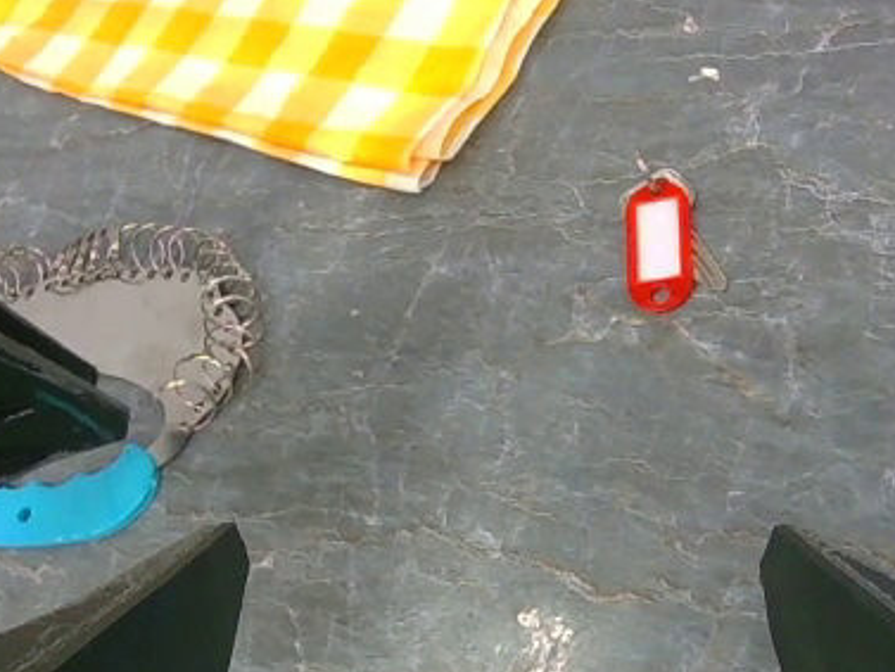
Is it untrue that the red-tagged key near column 656, row 207 is not left of the coil? Return JSON. Answer: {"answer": "no"}
If the gripper were directly over the coil but should be over the red-tagged key near column 656, row 207, which way should it shift to correct the error, right or left? Return JSON. Answer: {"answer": "right"}
